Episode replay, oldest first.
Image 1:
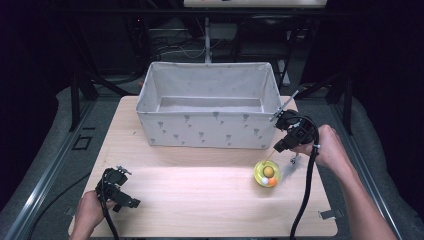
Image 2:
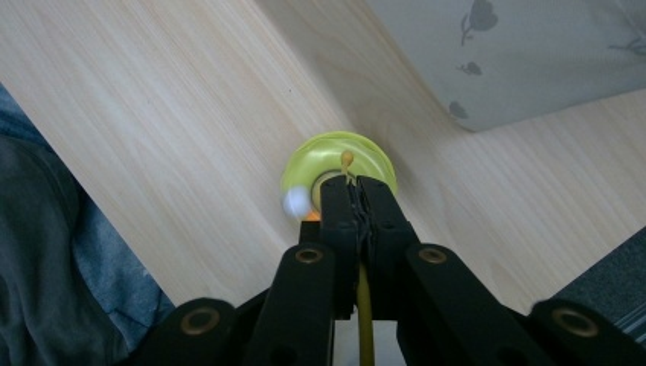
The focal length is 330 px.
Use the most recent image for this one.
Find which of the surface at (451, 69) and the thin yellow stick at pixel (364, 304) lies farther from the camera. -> the surface at (451, 69)
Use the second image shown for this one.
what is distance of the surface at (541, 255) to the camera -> about 0.296 metres
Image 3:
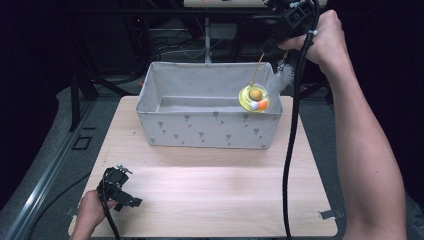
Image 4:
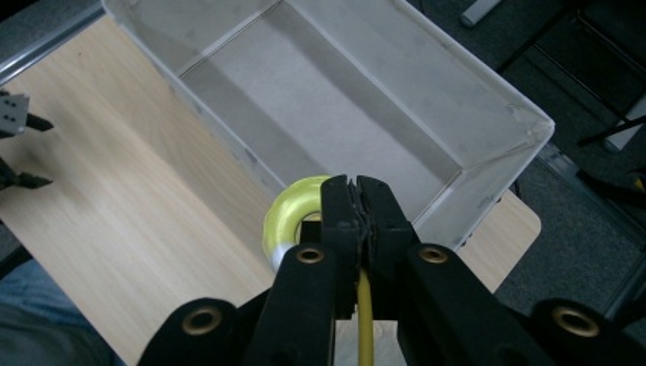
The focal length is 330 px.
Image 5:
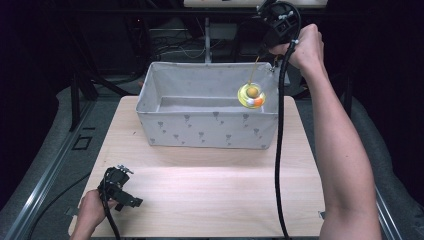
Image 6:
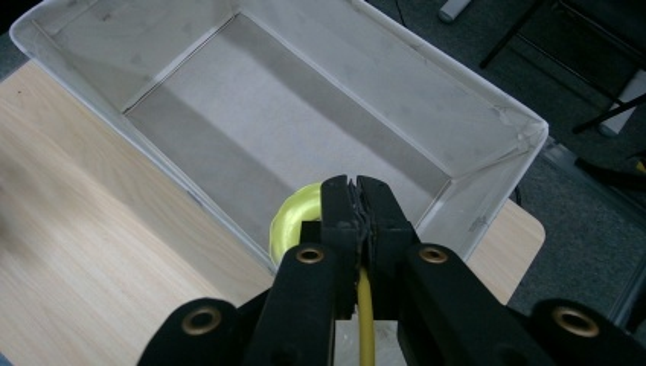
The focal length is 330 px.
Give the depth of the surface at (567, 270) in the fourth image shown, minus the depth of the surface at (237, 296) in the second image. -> 0.863 metres
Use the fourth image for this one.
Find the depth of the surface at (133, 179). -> about 0.520 metres
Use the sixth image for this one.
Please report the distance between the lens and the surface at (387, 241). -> about 0.080 metres
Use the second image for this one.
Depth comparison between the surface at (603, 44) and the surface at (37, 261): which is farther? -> the surface at (37, 261)
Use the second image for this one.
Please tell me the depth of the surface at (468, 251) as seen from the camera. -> about 0.297 metres
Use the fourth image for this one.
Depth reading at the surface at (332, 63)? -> about 0.583 metres
